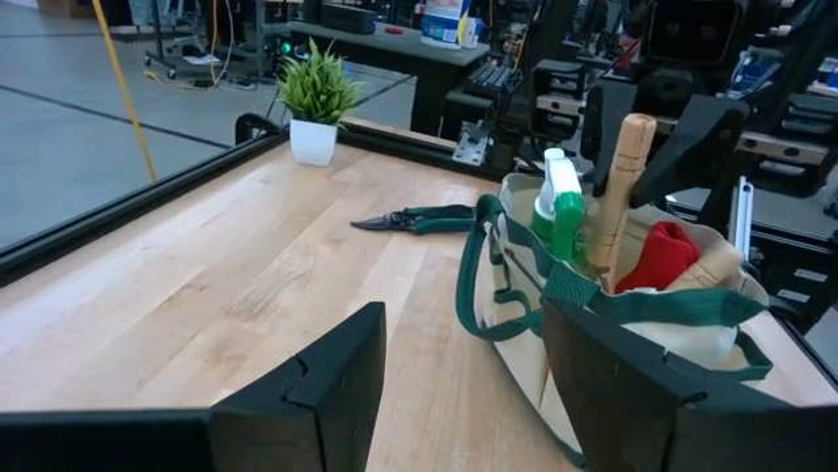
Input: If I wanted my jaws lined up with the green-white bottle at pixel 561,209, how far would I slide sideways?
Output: Right 6.4 cm
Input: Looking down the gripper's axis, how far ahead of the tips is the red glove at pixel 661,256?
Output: 17.4 cm
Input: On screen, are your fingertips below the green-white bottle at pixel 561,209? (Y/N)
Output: Y
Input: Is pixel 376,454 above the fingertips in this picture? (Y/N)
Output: N
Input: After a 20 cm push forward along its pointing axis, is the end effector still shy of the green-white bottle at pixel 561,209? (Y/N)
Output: N
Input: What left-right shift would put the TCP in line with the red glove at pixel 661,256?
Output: Right 15.4 cm
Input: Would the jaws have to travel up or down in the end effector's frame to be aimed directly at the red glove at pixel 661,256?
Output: Down
